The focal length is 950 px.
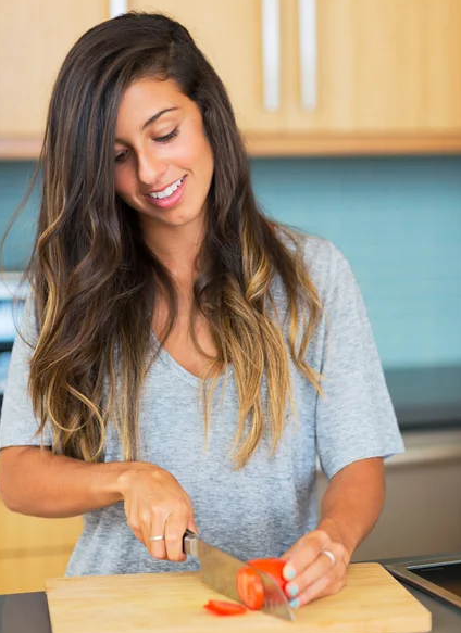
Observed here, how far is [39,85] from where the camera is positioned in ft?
7.63

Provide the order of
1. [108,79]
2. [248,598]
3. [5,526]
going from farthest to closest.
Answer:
[5,526]
[108,79]
[248,598]

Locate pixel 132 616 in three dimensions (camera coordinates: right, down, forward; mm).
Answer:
(-110, 336, 1070)

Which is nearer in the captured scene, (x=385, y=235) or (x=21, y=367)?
(x=21, y=367)

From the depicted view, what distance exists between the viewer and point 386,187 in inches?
113

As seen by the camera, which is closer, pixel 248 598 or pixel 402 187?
pixel 248 598

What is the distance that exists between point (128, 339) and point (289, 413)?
27 cm

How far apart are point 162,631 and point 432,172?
212 centimetres

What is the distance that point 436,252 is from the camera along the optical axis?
9.57 feet

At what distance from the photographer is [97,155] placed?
52.2 inches

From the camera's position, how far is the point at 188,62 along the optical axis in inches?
55.1

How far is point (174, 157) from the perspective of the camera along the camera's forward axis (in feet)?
4.42

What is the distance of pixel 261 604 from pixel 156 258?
637 mm

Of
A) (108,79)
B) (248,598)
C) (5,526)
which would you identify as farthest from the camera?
(5,526)

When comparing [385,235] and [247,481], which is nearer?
[247,481]

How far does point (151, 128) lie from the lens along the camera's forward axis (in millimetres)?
1327

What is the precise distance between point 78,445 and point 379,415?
0.46 meters

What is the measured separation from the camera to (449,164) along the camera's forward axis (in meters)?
2.90

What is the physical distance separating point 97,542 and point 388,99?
154cm

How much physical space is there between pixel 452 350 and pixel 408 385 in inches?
13.6

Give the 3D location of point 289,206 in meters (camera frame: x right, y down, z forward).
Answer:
(0.17, -0.32, 2.81)

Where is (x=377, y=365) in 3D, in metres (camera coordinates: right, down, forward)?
(0.23, 0.08, 1.49)

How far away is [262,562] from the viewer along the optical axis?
1.11 m
